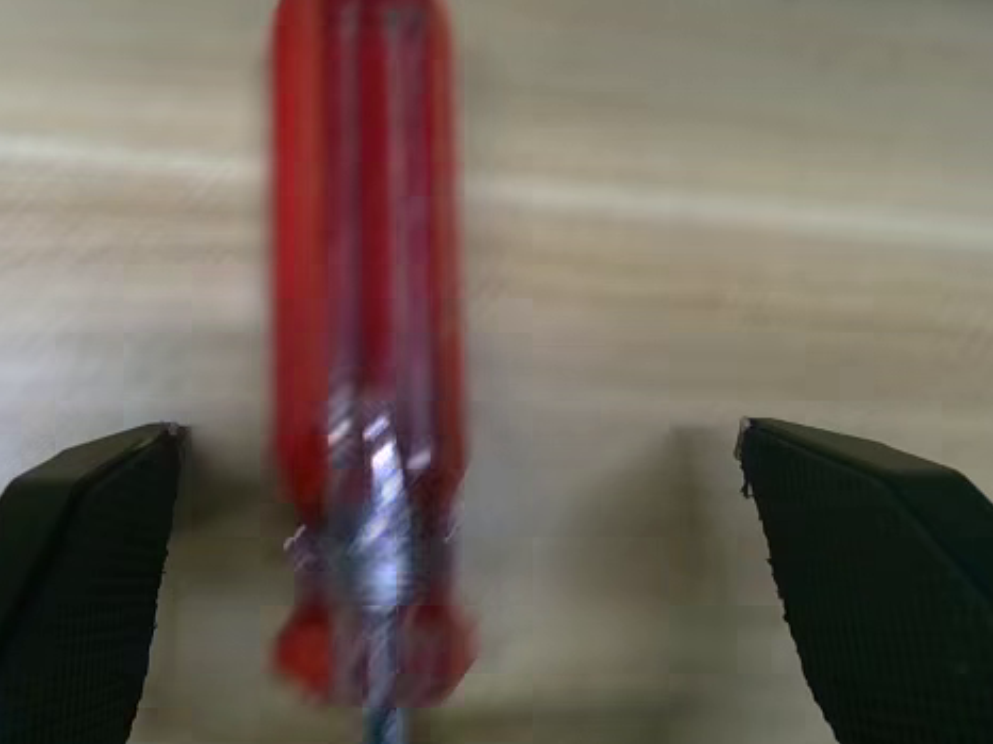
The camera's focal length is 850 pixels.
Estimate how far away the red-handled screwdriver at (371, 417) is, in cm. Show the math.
Actual span ≈ 2.1 cm
Opposite edges: (276, 418), (464, 417)
Apparent span = √((464 − 276)² + (418 − 417)²) = 188 px
Depth = focal length × actual span / apparent span = 850 × 2.1 / 188 = 9.5 cm
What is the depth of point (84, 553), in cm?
7.3
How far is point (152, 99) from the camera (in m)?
0.105
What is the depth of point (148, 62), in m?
0.106
